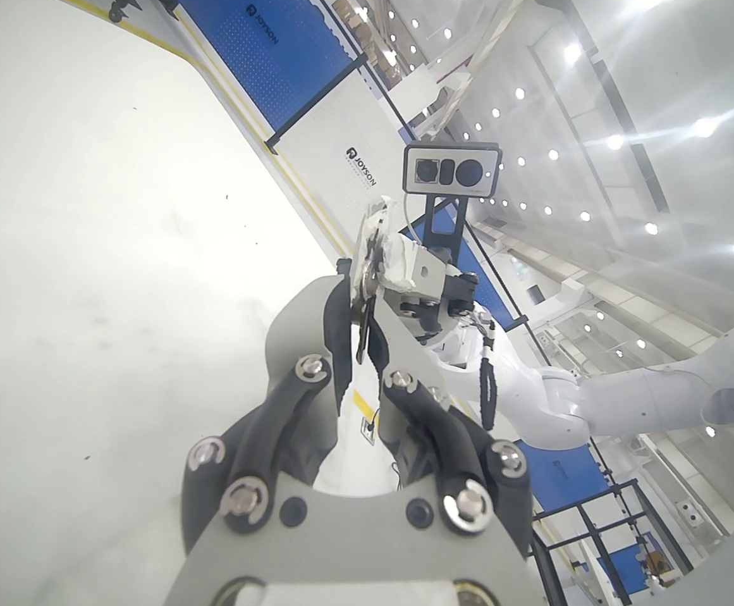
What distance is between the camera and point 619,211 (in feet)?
16.847

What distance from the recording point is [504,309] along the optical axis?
315.6cm

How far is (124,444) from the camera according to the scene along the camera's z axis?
15.6cm

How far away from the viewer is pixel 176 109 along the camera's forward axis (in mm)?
399

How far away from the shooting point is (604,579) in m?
2.119

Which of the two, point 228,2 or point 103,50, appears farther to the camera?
point 228,2

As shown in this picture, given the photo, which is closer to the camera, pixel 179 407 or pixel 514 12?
pixel 179 407

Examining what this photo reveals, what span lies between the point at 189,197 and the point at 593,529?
2677 mm

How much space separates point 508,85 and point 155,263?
7194 mm

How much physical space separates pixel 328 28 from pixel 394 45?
183.25 inches

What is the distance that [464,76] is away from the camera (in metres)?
5.706

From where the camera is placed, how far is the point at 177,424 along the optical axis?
189 mm

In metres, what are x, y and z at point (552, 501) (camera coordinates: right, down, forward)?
(2.745, 2.933, 4.335)

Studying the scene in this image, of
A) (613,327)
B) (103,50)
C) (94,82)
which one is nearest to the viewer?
(94,82)

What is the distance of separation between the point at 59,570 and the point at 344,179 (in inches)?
124.95

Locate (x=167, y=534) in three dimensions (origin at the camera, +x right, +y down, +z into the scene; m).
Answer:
(-0.109, 0.126, 0.152)

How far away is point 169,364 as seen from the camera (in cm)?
20.5

